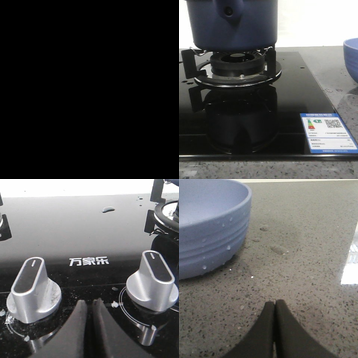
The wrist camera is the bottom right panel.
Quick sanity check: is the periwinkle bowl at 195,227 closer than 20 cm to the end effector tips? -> yes
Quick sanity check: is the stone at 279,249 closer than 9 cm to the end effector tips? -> no
